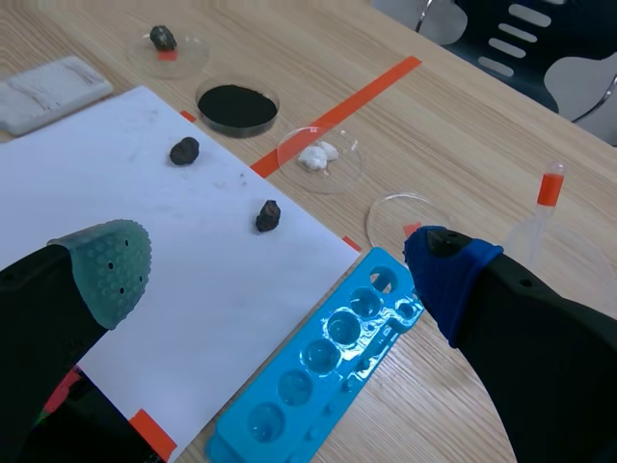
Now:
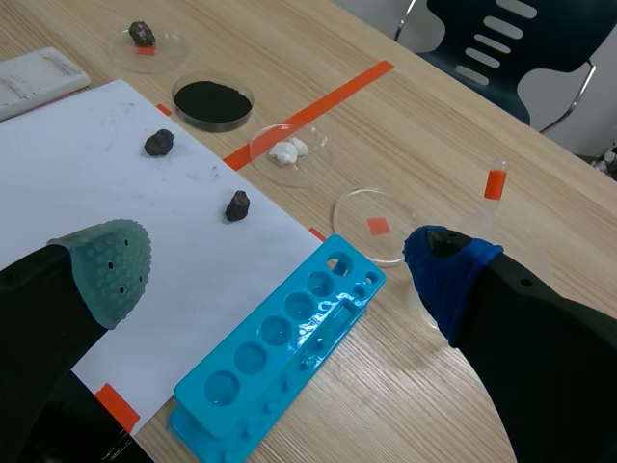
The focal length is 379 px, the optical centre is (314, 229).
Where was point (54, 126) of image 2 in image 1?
[78, 138]
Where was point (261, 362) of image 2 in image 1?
[306, 391]
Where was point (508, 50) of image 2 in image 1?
[534, 39]
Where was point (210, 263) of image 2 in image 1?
[242, 278]
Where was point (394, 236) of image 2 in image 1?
hidden
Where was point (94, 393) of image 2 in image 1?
[129, 418]
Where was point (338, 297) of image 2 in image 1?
[384, 317]
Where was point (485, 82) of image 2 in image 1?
[510, 73]
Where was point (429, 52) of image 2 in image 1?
[451, 44]
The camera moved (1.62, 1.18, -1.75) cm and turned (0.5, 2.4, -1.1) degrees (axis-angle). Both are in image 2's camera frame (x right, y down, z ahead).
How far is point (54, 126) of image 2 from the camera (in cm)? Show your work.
Same point in image 1: (78, 138)
Lens distortion: small
Without the rotation = (78, 138) rotated by (-0.5, -2.4, 1.1) degrees = (58, 134)
Disparity in y = 134 − 126 = 8 px, too small to triangulate
Depth ≈ 36.0 cm
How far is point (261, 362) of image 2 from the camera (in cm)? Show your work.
Same point in image 1: (306, 391)
Lens distortion: small
Without the rotation = (306, 391) rotated by (-0.5, -2.4, 1.1) degrees = (287, 395)
Disparity in y = 395 − 362 = 33 px
Pixels from centre = 395 − 229 = 166 px
Depth = (focal length × move down − pixels from centre × move ahead) / disparity = (379 × 1.18 − 166 × (-1.75)) / 33 = (447.22 − (-290.5)) / 33 = 737.72 / 33 = 22.4 cm
